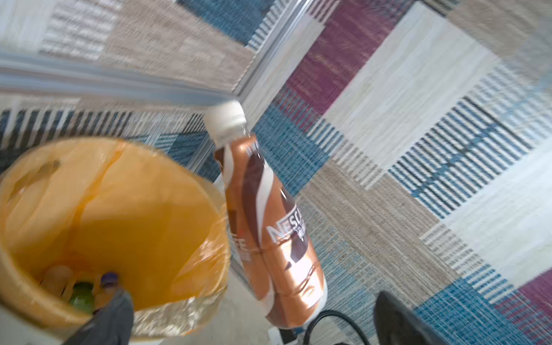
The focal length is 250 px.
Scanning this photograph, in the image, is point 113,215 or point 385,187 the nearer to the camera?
point 113,215

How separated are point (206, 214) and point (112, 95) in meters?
0.216

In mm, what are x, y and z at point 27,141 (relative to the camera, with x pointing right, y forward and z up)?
(-321, 293, 37)

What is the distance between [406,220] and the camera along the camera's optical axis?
0.652 m

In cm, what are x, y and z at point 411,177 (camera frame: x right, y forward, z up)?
(32.4, 63.0, -1.0)

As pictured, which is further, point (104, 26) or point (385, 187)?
point (385, 187)

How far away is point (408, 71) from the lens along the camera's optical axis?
1.925 ft

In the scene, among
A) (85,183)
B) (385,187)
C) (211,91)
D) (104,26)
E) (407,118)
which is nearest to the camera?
(104,26)

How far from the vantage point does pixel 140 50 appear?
33.1 centimetres

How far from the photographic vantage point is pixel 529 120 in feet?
1.793

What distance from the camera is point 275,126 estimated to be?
2.335 ft

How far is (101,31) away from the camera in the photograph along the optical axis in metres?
0.272

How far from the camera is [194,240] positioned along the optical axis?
40.1cm

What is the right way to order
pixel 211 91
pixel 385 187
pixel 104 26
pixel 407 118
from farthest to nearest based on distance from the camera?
pixel 385 187, pixel 407 118, pixel 211 91, pixel 104 26

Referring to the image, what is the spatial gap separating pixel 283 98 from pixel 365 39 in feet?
0.776

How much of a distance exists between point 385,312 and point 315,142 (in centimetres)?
60.8

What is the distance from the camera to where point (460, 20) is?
1.780ft

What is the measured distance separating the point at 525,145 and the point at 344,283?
506 mm

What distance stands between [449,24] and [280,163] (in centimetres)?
48.3

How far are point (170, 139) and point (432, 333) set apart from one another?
571 millimetres

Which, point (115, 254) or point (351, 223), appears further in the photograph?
point (351, 223)

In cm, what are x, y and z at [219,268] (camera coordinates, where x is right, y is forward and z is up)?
(-8.0, 34.6, -12.5)

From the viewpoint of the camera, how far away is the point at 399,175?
63.6 cm
